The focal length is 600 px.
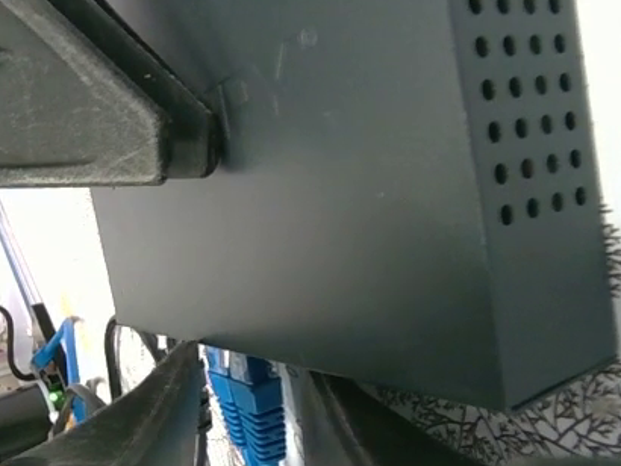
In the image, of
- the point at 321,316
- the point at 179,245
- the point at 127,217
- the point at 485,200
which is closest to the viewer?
the point at 485,200

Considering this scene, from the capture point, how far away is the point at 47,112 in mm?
104

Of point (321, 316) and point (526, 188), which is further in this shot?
point (321, 316)

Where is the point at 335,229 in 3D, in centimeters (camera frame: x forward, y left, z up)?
(9.3, -0.4, 0.0)

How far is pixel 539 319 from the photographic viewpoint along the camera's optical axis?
76 millimetres

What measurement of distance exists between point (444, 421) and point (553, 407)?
25 mm

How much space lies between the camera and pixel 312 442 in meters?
0.102

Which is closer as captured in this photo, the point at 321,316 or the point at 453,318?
the point at 453,318

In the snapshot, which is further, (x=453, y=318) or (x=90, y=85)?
(x=90, y=85)

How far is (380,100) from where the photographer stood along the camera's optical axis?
0.264 ft

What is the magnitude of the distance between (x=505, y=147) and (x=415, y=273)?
0.063 feet

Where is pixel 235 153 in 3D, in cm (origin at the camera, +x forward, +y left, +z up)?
(11.3, 1.4, 1.5)

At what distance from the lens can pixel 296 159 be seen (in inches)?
3.85

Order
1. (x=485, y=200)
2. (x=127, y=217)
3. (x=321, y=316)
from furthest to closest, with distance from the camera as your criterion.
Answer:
(x=127, y=217)
(x=321, y=316)
(x=485, y=200)

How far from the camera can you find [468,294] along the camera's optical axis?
0.074 meters

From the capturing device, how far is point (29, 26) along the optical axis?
0.336 ft

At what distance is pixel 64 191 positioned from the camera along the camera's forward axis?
33.2 cm

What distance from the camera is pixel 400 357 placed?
86 millimetres

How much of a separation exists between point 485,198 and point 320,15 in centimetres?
3.6

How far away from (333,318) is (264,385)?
56 millimetres

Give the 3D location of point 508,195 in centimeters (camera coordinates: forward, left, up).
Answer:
(7.4, -2.4, 0.4)

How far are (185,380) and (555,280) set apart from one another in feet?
0.219
